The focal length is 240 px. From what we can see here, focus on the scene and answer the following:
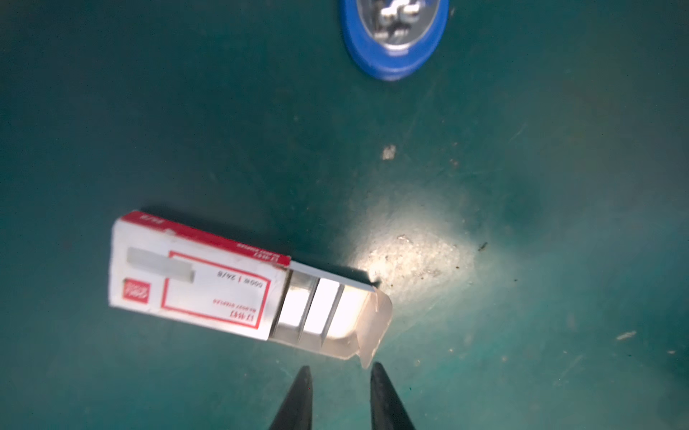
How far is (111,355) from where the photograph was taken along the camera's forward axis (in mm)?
128

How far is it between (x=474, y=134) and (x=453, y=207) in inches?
1.24

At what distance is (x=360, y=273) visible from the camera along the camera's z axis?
0.407ft

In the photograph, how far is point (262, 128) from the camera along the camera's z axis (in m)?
0.099

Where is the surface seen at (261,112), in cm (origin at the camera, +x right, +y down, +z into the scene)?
(-3.2, -4.5, 9.7)

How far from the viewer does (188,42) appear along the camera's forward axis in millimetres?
88

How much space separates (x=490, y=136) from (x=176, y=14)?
0.130m

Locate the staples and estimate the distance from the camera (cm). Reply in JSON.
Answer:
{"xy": [194, 283], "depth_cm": 10.6}

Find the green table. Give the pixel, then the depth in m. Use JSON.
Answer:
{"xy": [522, 186], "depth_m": 0.115}

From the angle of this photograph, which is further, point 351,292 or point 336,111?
point 351,292

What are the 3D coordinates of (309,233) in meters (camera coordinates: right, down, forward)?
(-0.014, 0.001, 0.116)

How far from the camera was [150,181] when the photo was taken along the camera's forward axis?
0.102 meters

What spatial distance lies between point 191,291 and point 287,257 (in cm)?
4.4

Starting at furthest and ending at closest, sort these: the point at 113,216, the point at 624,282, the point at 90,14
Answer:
the point at 624,282 → the point at 113,216 → the point at 90,14

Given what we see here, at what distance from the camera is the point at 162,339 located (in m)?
0.127

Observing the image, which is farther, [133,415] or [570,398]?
[570,398]

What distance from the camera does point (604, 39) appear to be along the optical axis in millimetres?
98

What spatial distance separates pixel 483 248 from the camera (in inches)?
4.90
